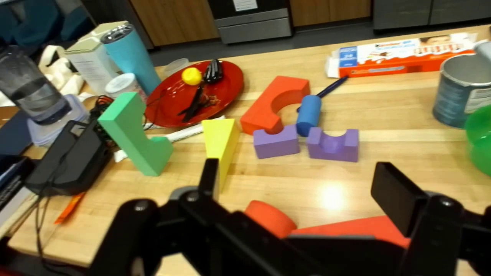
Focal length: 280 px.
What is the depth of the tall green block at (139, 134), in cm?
52.9
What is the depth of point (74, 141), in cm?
62.5
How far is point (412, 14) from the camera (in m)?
2.411
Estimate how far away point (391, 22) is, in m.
2.511
